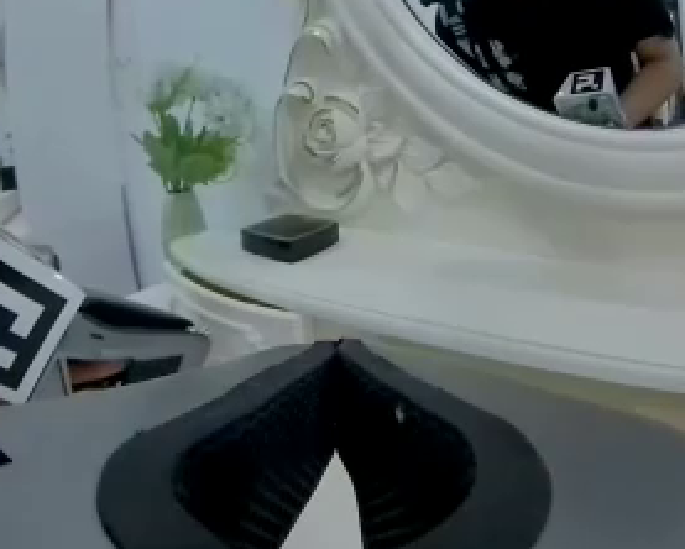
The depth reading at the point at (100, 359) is 7.6in.
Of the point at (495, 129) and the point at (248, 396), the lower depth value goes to the point at (248, 396).
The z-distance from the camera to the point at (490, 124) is 9.0in.
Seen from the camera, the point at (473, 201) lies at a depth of 10.8in.
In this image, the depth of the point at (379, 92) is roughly 10.8in.
